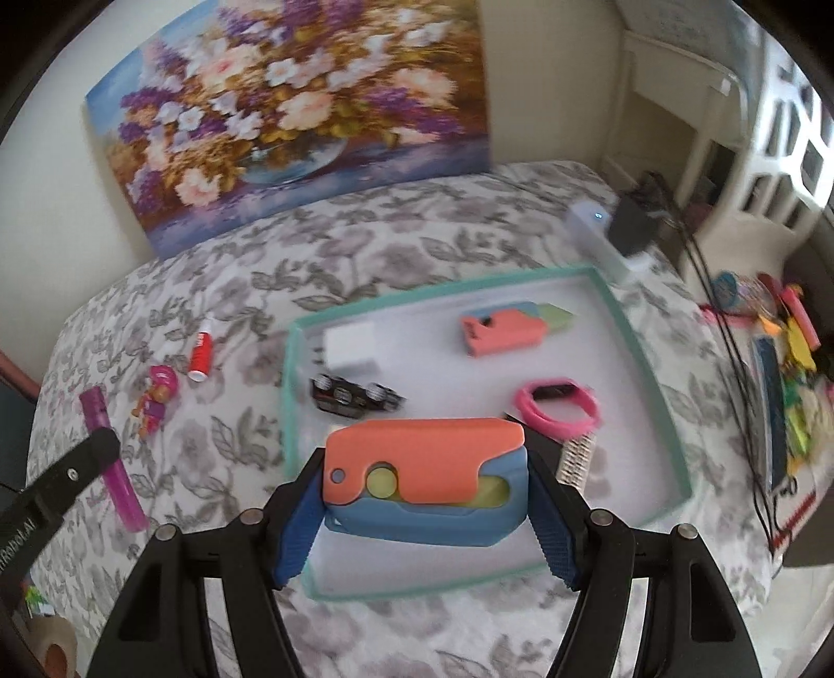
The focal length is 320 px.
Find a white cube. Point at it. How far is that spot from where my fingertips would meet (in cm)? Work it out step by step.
Where the fingertips would meet: pixel (425, 455), depth ≈ 12.9 cm
White cube: pixel (348, 344), depth ≈ 25.3 cm
Forward = object depth - fingertip depth = 25.3 - 12.9 = 12.4 cm
Right of the fingertips ≈ -6.0 cm
Down from the fingertips ≈ -5.4 cm
Distance = sqrt(forward^2 + right^2 + down^2) = sqrt(12.4^2 + (-6.0)^2 + (-5.4)^2) = 14.8 cm
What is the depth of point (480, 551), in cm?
19.6
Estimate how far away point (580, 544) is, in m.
0.064
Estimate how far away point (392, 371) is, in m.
0.267
